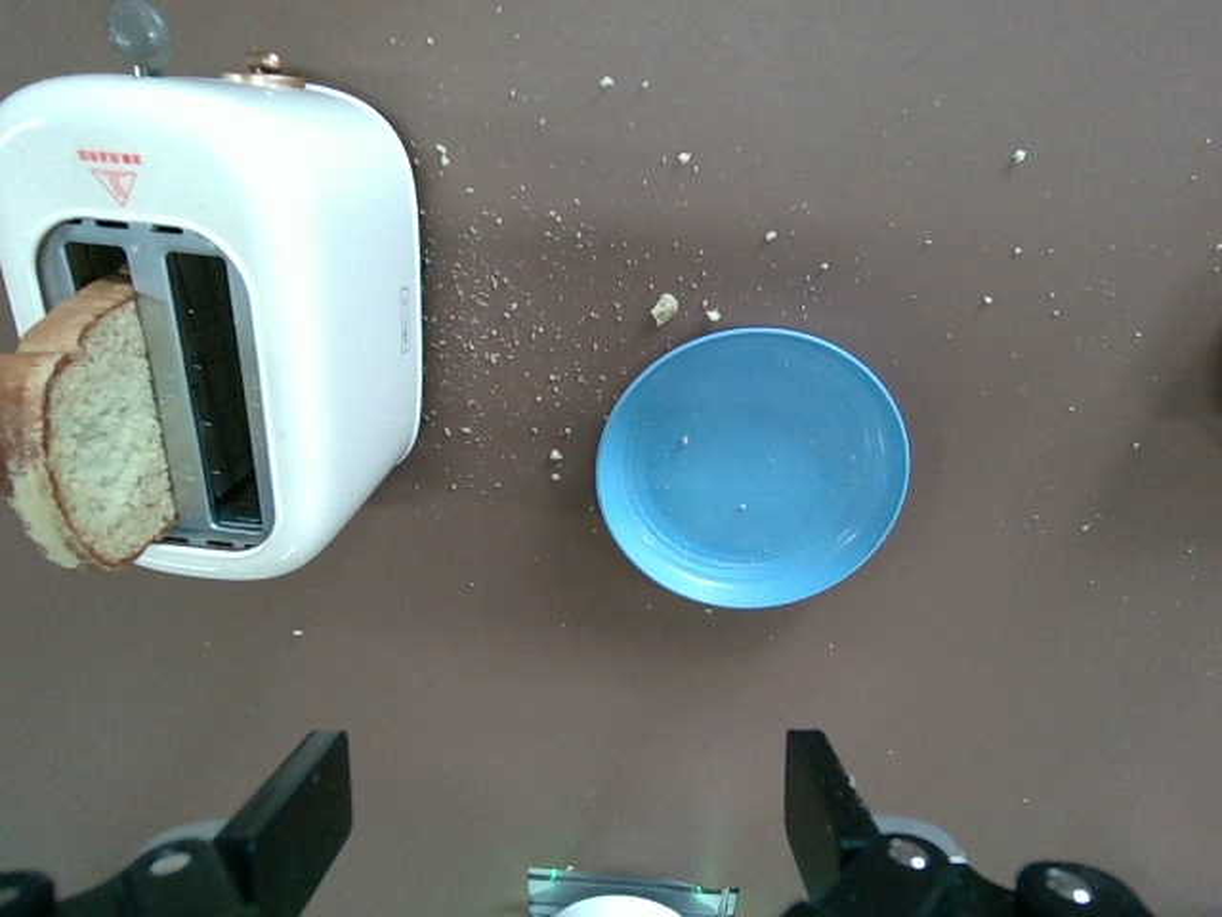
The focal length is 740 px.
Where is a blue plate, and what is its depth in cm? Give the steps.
Location: (753, 472)
Edge pixels: (596, 469), (909, 469)
Apparent size = 909 − 596 = 313 px
Real size ≈ 19.6 cm
Depth = focal length × real size ÷ apparent size = 740 × 19.6 ÷ 313 = 46.3 cm
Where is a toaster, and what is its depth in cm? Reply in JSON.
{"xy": [252, 195], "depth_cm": 28.2}
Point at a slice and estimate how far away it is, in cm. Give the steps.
Location: (83, 449)
Edge pixels: (53, 311), (101, 568)
Apparent size = √((101 − 53)² + (568 − 311)²) = 261 px
Real size ≈ 10.1 cm
Depth = focal length × real size ÷ apparent size = 740 × 10.1 ÷ 261 = 28.6 cm
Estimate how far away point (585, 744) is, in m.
0.610
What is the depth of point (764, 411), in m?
0.468
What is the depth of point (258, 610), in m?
0.567
